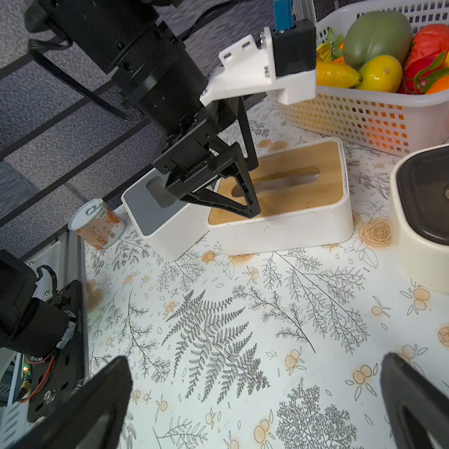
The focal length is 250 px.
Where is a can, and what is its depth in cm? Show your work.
Pixel: (94, 221)
Endpoints: (79, 208), (115, 242)
Apparent span = √((115 − 79)² + (242 − 208)²) = 50 px
Actual span ≈ 9.6 cm
Depth = focal length × actual span ÷ apparent span = 250 × 9.6 ÷ 50 = 48.0 cm
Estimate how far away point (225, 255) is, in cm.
36.6
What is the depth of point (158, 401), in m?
0.271
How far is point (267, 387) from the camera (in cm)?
23.9
